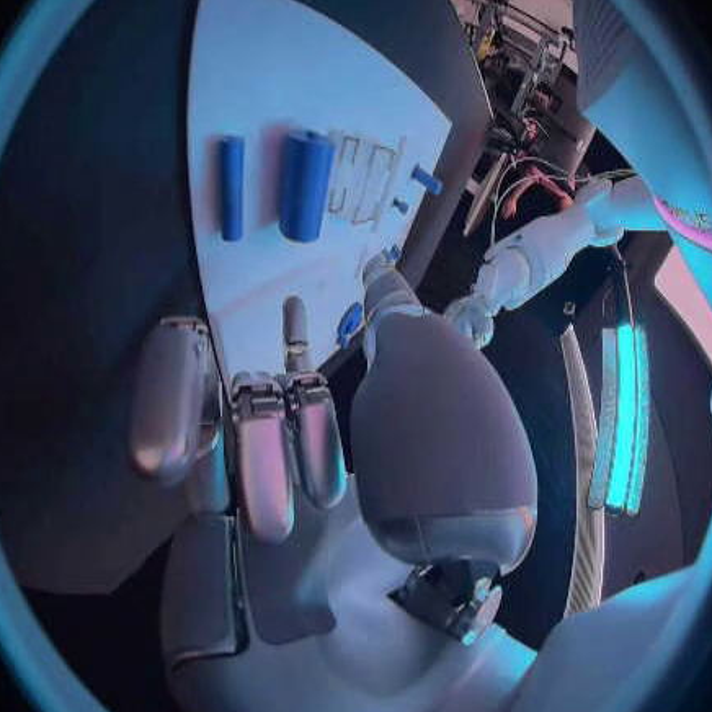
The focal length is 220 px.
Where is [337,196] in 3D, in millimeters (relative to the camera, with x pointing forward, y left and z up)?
(172, 16, 112)

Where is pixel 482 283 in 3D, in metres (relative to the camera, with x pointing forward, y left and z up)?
(0.375, -0.245, 0.111)

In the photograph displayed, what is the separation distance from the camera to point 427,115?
207 mm

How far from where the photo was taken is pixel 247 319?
18.3cm

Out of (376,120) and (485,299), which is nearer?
(376,120)

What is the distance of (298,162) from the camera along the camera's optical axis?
0.357 feet

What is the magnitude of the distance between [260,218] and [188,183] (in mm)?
57

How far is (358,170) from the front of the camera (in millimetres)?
169

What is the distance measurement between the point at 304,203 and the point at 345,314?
9.67 inches

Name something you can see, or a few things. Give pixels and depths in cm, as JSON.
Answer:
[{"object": "cylinders", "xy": [302, 185], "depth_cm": 11.8}]

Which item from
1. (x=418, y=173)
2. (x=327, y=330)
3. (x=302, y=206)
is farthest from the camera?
(x=327, y=330)

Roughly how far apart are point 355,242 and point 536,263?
1.205ft

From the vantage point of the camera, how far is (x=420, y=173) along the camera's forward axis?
9.93 inches

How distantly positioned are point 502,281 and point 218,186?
0.440m

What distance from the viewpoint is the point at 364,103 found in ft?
0.450

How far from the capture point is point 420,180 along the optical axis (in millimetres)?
257

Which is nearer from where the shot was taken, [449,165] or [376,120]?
[376,120]

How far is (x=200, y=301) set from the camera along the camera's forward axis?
5.31 inches
